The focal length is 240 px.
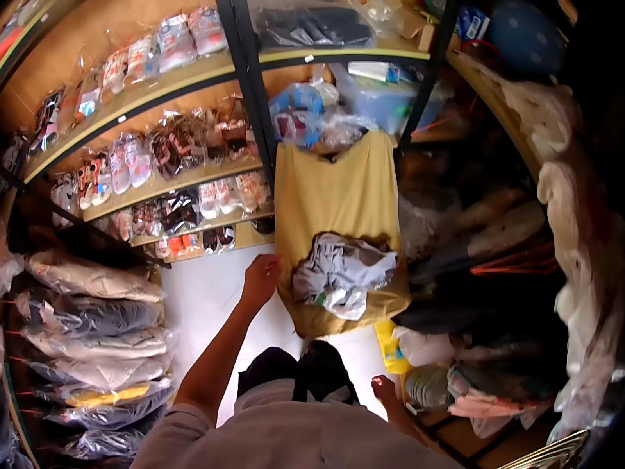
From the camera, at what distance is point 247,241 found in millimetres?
1466

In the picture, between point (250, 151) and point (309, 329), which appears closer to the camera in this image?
point (250, 151)

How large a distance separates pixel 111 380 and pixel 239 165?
98.2cm

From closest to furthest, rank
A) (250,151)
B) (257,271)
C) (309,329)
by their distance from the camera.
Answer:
(257,271), (250,151), (309,329)

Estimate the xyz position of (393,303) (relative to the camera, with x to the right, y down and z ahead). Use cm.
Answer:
(34.6, 28.8, 93.9)

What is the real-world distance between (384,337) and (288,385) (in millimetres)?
925

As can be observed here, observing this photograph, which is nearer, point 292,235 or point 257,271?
point 257,271

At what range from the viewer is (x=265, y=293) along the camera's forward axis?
45.7 centimetres

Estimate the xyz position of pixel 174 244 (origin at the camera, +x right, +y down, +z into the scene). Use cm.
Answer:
(-91.1, 6.4, 139.7)

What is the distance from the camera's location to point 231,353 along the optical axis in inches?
15.09

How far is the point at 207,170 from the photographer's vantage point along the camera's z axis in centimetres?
71.4

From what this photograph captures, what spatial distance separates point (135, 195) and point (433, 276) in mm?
1299

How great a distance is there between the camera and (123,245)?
1.038 meters

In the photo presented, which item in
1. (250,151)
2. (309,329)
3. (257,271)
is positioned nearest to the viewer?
(257,271)

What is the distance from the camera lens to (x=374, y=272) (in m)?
0.990

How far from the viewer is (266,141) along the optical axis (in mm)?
645

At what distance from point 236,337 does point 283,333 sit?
3.556 feet

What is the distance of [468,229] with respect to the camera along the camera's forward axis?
80.3 centimetres

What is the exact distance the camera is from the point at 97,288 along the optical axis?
65.7 centimetres

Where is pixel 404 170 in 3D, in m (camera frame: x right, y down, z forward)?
(0.444, -0.306, 1.059)

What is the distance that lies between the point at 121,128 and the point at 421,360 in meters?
1.826

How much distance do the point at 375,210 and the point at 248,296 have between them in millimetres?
674
